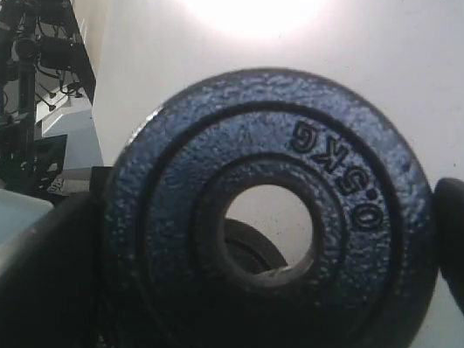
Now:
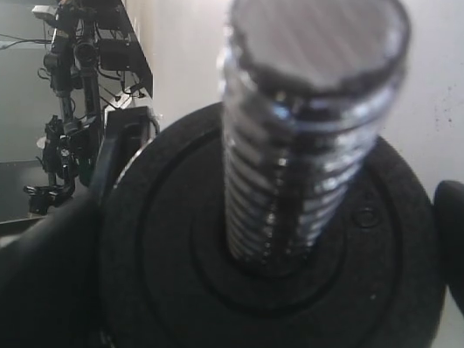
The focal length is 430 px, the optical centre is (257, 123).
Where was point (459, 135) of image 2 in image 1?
hidden
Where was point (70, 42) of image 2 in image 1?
[11, 35]
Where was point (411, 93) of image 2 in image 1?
hidden
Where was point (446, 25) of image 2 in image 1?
hidden
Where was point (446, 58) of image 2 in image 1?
hidden
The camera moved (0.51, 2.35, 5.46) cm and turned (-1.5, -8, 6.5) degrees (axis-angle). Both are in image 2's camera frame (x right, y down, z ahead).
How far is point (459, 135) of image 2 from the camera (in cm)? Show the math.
Same point in image 1: hidden, so can't triangulate
Estimated depth ≈ 17.1 cm
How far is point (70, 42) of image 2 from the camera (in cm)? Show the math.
Same point in image 1: (11, 35)
Lens distortion: small
Corrected for the turn = (11, 35) rotated by (1.5, 8, -6.5) degrees = (76, 53)
Parallax in y = 53 - 42 = 11 px
Pixels from centre = 53 - 123 = -70 px
Depth = (focal length × move down - pixels from centre × move ahead) / parallax = (430 × 2.35 - (-70) × 5.46) / 11 = (1010.5 - (-382.2)) / 11 = 1392.7 / 11 = 126.6 cm
